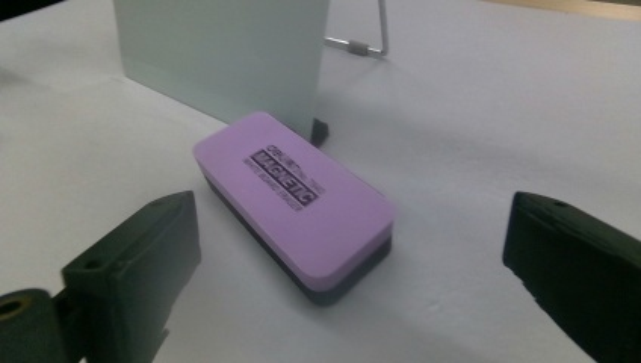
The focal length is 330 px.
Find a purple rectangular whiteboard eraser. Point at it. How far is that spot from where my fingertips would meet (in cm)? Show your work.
Where the fingertips would meet: at (345, 200), depth ~ 11.2 cm
Purple rectangular whiteboard eraser: at (312, 212), depth ~ 14.4 cm
Forward = object depth - fingertip depth = 14.4 - 11.2 = 3.2 cm
Right of the fingertips ~ -1.2 cm
Down from the fingertips ~ 0.7 cm
Total distance = sqrt(forward**2 + right**2 + down**2) = sqrt(3.2**2 + (-1.2)**2 + 0.7**2) = 3.5 cm
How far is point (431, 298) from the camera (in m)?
0.143
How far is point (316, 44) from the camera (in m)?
0.174
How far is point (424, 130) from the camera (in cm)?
21.7
